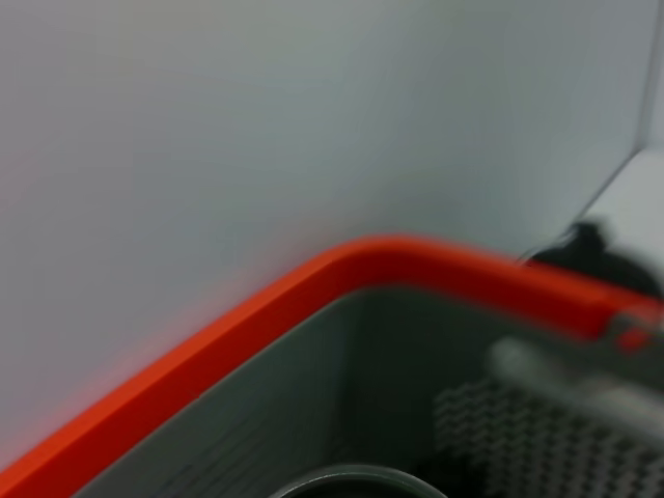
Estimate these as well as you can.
| the spot at pixel [291, 429] distance to camera | 309 millimetres |
| larger camera distance the spot at pixel [84, 32] or the spot at pixel [572, 477] | the spot at pixel [572, 477] |
| the spot at pixel [205, 283] z distance from camera | 254 millimetres |
| the spot at pixel [121, 88] depth value | 199 millimetres |
| the spot at pixel [137, 400] distance from lens | 239 millimetres |
